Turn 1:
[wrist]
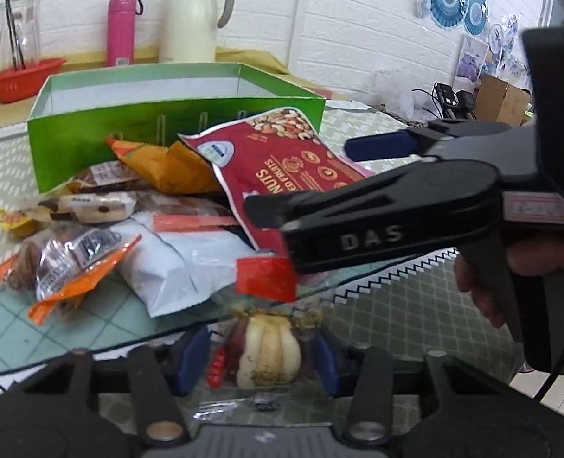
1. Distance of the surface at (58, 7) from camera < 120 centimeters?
Yes
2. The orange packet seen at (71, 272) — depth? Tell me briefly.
I'd say 13.7 centimeters.
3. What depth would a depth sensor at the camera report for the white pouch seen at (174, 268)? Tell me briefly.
16.4 centimeters or so.
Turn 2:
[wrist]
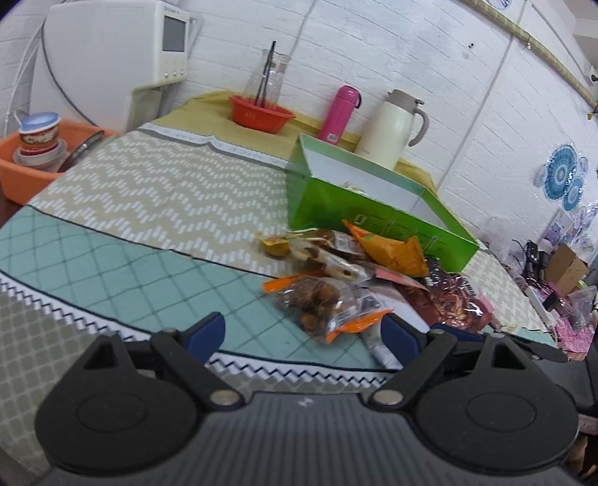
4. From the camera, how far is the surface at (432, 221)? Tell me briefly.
About 48.6 centimeters.
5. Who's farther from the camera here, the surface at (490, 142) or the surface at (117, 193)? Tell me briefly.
The surface at (490, 142) is further away.
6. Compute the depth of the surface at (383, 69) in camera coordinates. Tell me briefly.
Maybe 70.8 centimeters.
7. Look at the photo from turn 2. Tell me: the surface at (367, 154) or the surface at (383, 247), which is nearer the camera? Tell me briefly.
The surface at (383, 247) is closest.
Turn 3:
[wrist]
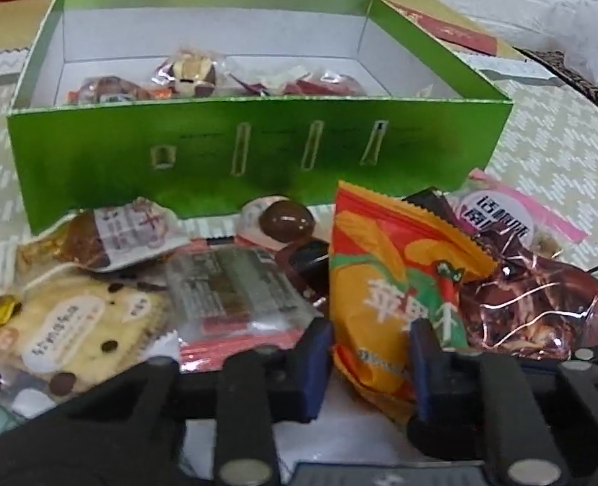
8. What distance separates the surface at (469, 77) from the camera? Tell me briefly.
The depth is 30.5 centimeters.
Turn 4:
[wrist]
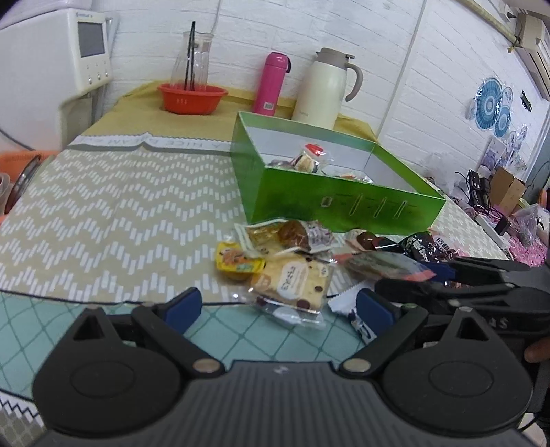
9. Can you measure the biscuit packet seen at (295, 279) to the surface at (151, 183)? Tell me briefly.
roughly 20.6 centimeters
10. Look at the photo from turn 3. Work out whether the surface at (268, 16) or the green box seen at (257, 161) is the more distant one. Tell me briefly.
The surface at (268, 16), it's more distant.
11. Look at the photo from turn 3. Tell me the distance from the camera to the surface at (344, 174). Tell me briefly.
Roughly 26.7 centimeters from the viewpoint.
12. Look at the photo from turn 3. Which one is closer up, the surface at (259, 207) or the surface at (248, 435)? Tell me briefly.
The surface at (248, 435) sits closer.
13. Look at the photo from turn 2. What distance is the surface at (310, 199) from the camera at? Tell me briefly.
It's about 29.8 centimeters away.
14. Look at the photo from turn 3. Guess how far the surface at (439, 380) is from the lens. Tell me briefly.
Looks like 9.7 centimeters.
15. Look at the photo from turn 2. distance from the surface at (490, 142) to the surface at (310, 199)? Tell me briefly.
That's roughly 96.2 centimeters.
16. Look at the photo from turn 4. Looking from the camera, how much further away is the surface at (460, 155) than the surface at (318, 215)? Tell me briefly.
Just about 83.0 centimeters.
